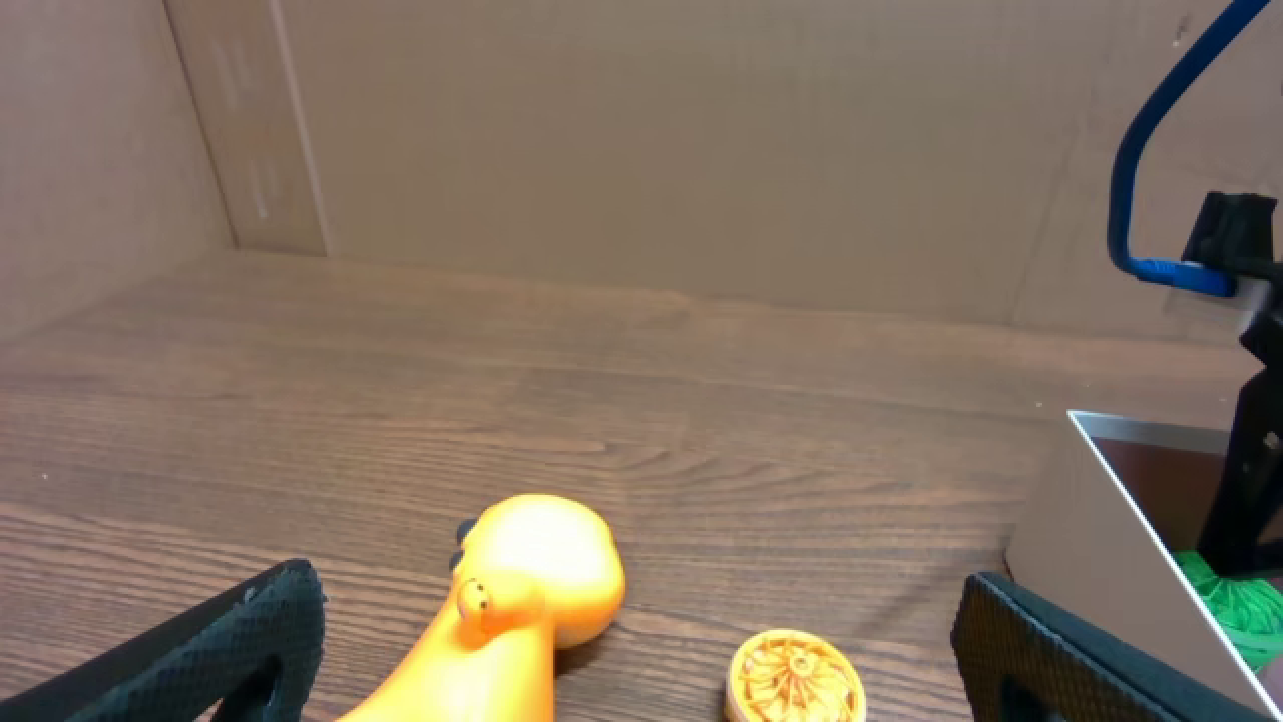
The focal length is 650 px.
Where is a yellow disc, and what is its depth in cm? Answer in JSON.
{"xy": [790, 674], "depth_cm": 25.0}
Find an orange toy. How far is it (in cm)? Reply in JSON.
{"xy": [536, 588], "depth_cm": 23.2}
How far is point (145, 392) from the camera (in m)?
0.441
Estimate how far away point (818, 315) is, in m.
0.590
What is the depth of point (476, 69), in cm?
54.9
